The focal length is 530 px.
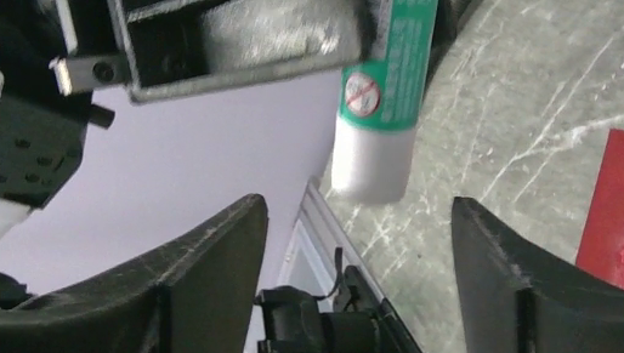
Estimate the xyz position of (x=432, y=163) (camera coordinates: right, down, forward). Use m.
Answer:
(0.127, -0.014, 0.543)

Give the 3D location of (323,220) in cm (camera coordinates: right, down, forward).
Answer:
(1.9, 6.2, 76.7)

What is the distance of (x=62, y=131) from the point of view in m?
0.253

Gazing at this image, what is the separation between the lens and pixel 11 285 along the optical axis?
453mm

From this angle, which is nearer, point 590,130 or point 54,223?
point 590,130

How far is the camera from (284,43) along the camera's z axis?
0.404ft

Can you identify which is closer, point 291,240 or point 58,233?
point 58,233

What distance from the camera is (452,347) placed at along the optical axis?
48.4 cm

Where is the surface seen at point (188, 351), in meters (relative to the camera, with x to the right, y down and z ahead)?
(-0.020, 0.029, 0.094)

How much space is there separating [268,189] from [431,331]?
0.373 metres

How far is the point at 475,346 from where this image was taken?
0.112 meters

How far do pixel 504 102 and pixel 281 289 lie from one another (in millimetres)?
290

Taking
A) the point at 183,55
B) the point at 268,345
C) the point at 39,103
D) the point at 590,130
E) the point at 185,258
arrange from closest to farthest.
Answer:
the point at 185,258
the point at 183,55
the point at 39,103
the point at 590,130
the point at 268,345

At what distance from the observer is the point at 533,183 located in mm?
413

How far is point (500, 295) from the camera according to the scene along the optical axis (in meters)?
0.085

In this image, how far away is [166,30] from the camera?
0.152 meters

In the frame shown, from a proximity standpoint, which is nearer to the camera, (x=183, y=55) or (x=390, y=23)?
(x=390, y=23)

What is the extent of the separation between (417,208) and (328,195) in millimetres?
227

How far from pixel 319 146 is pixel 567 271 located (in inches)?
28.28

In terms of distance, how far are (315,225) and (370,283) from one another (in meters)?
0.186

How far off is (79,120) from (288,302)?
33.7cm

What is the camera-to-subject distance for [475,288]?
0.108m

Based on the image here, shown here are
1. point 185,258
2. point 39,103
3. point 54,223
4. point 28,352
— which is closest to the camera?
point 28,352
